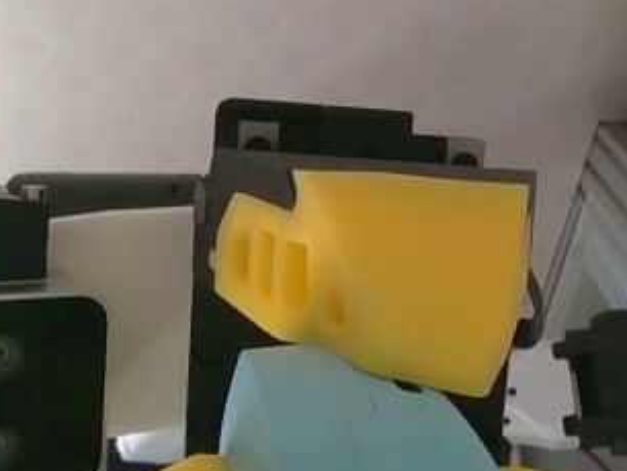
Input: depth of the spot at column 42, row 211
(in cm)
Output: Around 16.6 cm.
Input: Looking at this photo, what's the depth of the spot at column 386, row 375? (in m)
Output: Around 0.097 m.
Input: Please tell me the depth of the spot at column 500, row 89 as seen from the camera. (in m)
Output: Around 0.731 m.
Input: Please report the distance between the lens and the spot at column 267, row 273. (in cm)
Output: Around 12.6 cm.
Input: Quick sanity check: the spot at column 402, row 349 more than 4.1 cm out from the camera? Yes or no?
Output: Yes.
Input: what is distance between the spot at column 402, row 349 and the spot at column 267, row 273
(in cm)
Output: Around 3.4 cm.
